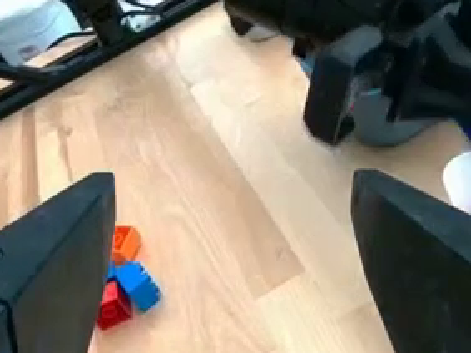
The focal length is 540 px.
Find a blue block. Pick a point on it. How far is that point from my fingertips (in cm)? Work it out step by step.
Where the fingertips would meet: at (236, 190), depth ≈ 10.9 cm
Blue block: at (135, 280), depth ≈ 46.3 cm
Forward = object depth - fingertip depth = 46.3 - 10.9 = 35.4 cm
Right of the fingertips ≈ -5.2 cm
Down from the fingertips ≈ 13.8 cm
Distance = √(forward² + right² + down²) = √(35.4² + (-5.2)² + 13.8²) = 38.3 cm
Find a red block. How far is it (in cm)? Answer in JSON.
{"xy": [117, 310], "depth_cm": 46.6}
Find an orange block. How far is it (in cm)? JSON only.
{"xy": [127, 237], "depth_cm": 52.1}
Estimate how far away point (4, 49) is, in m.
2.364
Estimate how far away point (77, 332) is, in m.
0.082
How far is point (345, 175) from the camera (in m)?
0.496
